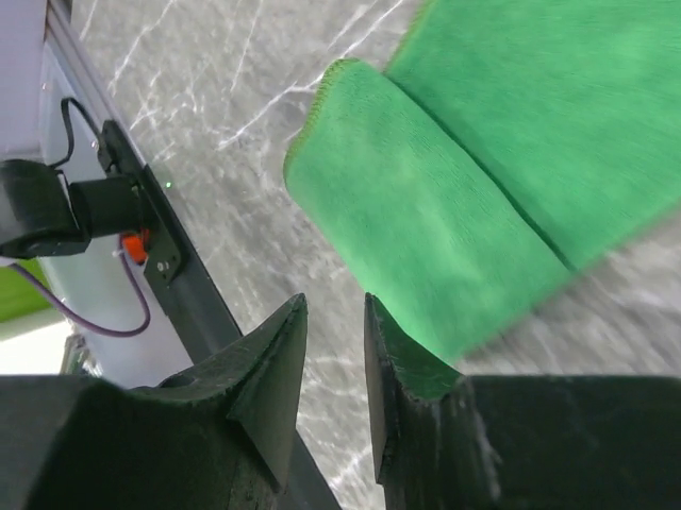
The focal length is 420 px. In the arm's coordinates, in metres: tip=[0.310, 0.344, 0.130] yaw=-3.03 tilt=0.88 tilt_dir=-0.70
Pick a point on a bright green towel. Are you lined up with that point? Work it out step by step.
Bright green towel: at (429, 236)
Where the gripper would land, going straight down: (447, 254)
Offset right in the picture ~ -0.011 m
Offset up in the picture ~ 0.008 m
Picture right, in the arm's axes = (cos(yaw), sin(yaw)) = (cos(-3.03), sin(-3.03)) = (-0.994, -0.111)
Picture up, in the arm's axes = (-sin(yaw), cos(yaw)) = (0.111, -0.994)
Move = offset right * picture right + offset up * picture up = -0.011 * (-0.994, -0.111) + 0.008 * (0.111, -0.994) = (0.012, -0.007) m
Goal = tip + move = (0.310, 0.344) + (0.012, -0.007) = (0.322, 0.337) m
Length of the move = sqrt(0.012**2 + (-0.007)**2) = 0.014 m
Lined up (within 0.02 m)? 0.014 < 0.02, so yes
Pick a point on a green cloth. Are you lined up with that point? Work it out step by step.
Green cloth: at (469, 175)
Where the gripper would land, going straight down: (447, 254)
Offset right in the picture ~ 0.004 m
Offset up in the picture ~ 0.039 m
Picture right, in the arm's axes = (cos(yaw), sin(yaw)) = (cos(-3.03), sin(-3.03)) = (-0.994, -0.111)
Picture up, in the arm's axes = (-sin(yaw), cos(yaw)) = (0.111, -0.994)
Move = offset right * picture right + offset up * picture up = 0.004 * (-0.994, -0.111) + 0.039 * (0.111, -0.994) = (0.000, -0.039) m
Goal = tip + move = (0.310, 0.344) + (0.000, -0.039) = (0.310, 0.305) m
Length of the move = sqrt(0.000**2 + (-0.039)**2) = 0.039 m
Lined up (within 0.02 m)? 0.039 >= 0.02, so no
